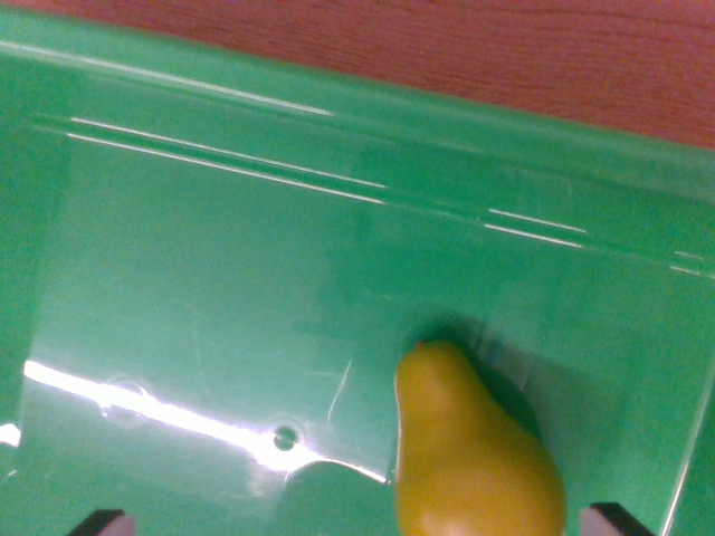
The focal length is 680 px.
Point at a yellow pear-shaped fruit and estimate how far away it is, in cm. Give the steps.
Position in the image: (475, 475)
Endpoints: (400, 438), (535, 438)
Size in pixels = 535 - 400 = 135 px
Real size ≈ 5.2 cm
Distance from the camera = focal length × real size / size in pixels = 680 × 5.2 / 135 = 26.2 cm
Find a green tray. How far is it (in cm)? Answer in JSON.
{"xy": [235, 229], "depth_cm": 30.1}
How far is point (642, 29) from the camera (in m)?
0.274
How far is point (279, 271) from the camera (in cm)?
30.2
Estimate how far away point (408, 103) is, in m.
0.155
